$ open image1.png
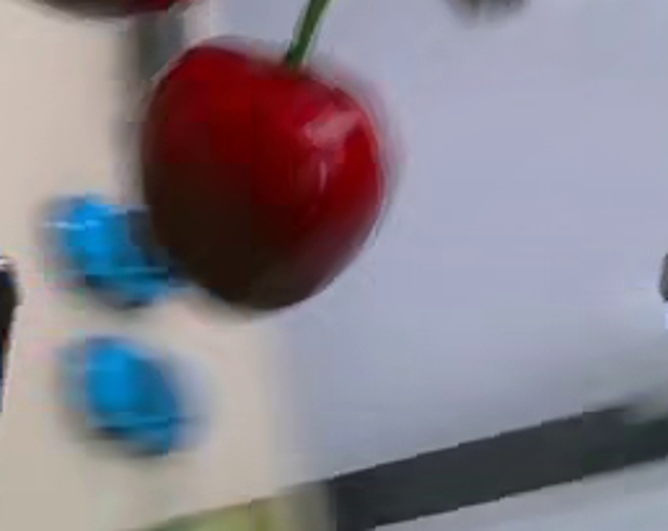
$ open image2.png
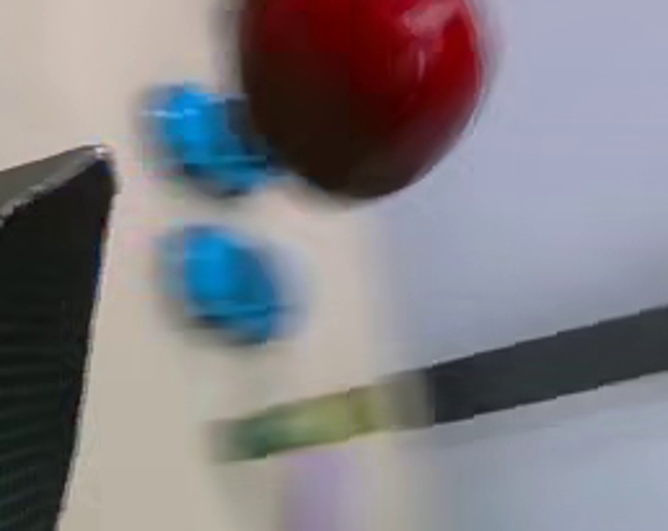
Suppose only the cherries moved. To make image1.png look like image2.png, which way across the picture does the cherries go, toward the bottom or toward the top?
toward the top
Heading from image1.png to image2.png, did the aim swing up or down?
down
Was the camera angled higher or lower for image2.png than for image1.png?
lower
